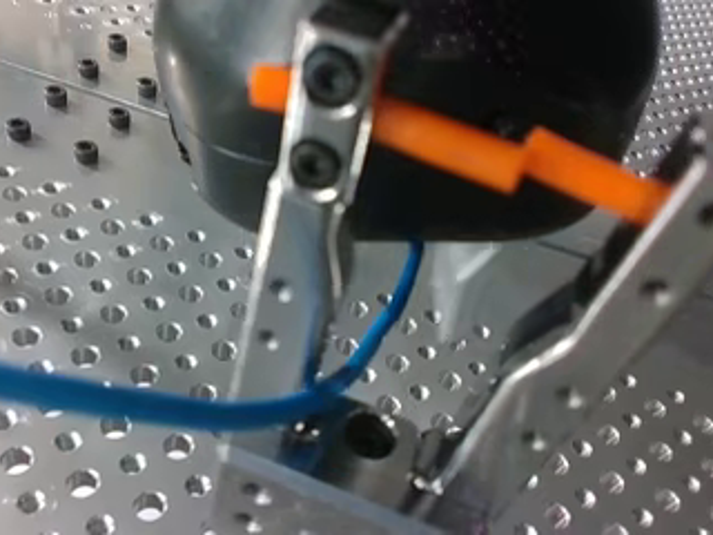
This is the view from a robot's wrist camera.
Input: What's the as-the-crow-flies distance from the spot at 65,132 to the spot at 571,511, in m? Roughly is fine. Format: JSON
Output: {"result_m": 0.25}
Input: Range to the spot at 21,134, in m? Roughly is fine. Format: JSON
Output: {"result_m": 0.28}
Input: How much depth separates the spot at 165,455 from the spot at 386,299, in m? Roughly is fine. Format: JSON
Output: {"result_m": 0.07}
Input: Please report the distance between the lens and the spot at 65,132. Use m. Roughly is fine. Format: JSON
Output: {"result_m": 0.30}
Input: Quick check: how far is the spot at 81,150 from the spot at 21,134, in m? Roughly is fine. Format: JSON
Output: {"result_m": 0.03}
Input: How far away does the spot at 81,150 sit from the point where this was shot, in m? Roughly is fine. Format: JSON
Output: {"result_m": 0.28}
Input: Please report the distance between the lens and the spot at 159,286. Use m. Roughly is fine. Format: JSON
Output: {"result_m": 0.25}
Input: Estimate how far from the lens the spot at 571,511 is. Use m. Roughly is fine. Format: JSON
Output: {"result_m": 0.22}
